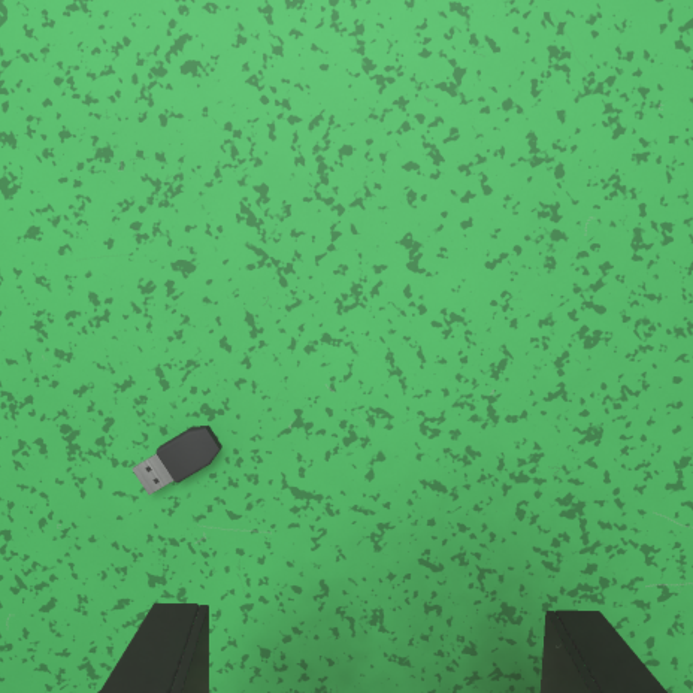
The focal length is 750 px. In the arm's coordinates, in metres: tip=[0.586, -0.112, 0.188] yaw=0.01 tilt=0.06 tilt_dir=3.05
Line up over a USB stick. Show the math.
USB stick: pixel (178, 459)
Going straight down, the gripper lands at: (374, 438)
Gap right in the image ≈ -0.072 m
Gap up in the image ≈ -0.008 m
Image right, in the arm's axes = (cos(yaw), sin(yaw)) = (cos(0.01), sin(0.01)) = (1.000, 0.010)
Image up, in the arm's axes = (-sin(yaw), cos(yaw)) = (-0.010, 1.000)
Move = gap right × image right + gap up × image up = -0.072 × (1.000, 0.010) + (-0.008) × (-0.010, 1.000) = (-0.072, -0.009) m
New position = tip + move = (0.586, -0.112) + (-0.072, -0.009) = (0.514, -0.121) m
Distance to move = √((-0.072)² + (-0.009)²) = 0.073 m
Lined up to begin with (within 0.02 m)? 0.073 ≥ 0.02, so no
